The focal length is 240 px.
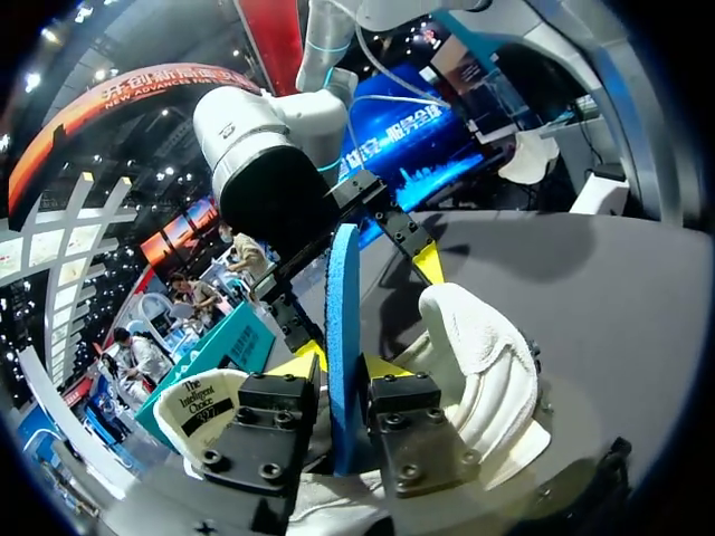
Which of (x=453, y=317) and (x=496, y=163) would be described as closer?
(x=453, y=317)

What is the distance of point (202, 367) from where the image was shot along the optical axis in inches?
12.99

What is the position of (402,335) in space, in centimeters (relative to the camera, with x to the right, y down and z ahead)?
(7.0, 9.0, 29.9)

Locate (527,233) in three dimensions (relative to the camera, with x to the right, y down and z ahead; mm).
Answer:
(259, -49, 271)

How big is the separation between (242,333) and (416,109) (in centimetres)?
239.6

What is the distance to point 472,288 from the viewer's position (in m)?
0.28

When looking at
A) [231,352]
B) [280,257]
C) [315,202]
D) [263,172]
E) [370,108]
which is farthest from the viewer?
[370,108]

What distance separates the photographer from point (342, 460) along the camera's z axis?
7.8cm

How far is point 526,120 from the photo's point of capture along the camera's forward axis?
4.245ft

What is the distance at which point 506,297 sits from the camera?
21.8 centimetres

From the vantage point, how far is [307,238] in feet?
0.57

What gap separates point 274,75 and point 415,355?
5.35 m

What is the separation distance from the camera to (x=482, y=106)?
10.357ft

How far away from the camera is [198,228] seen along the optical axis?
5.34m

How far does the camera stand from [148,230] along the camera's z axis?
4499mm

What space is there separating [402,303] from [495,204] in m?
2.46

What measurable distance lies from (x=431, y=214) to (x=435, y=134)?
1874 millimetres

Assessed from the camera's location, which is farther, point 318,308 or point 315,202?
point 318,308

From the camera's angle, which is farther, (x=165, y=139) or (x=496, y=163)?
(x=165, y=139)

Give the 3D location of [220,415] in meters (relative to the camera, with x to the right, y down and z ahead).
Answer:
(-0.072, 0.083, 0.098)

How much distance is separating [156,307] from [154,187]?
3.06 meters

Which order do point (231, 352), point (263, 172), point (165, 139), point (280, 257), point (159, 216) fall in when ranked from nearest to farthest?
point (263, 172)
point (280, 257)
point (231, 352)
point (165, 139)
point (159, 216)

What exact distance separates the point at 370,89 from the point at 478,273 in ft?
7.70
